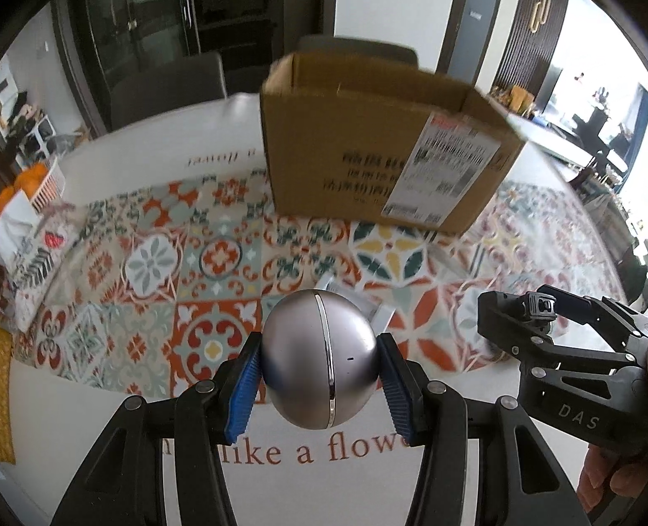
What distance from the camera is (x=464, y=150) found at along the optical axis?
0.188 meters

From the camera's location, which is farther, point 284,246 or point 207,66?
point 207,66

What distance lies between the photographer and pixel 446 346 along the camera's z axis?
22.5 cm

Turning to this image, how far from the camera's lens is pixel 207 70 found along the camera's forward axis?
455 mm

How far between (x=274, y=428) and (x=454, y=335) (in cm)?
19.3

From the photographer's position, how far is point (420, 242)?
0.287 m

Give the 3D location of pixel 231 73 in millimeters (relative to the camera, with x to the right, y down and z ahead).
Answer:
(-1115, -2351, 2384)

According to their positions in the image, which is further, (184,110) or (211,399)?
(184,110)

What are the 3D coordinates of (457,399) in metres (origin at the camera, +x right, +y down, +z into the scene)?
(0.041, 0.041, 0.063)

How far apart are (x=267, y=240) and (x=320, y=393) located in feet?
0.690

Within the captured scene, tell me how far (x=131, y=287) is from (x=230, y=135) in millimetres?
302

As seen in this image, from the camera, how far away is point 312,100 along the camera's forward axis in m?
0.168

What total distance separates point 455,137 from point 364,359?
0.192 m

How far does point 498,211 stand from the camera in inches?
13.01

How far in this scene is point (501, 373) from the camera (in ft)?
0.684

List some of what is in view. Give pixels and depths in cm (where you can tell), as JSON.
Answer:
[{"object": "tissue pack", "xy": [26, 245]}, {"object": "silver ball-shaped gadget", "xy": [319, 358], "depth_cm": 9.4}, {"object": "open cardboard box", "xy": [386, 157], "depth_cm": 20.9}, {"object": "tiled-pattern cloth", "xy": [156, 262], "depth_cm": 25.8}]

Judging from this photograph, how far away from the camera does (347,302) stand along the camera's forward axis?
0.368 ft
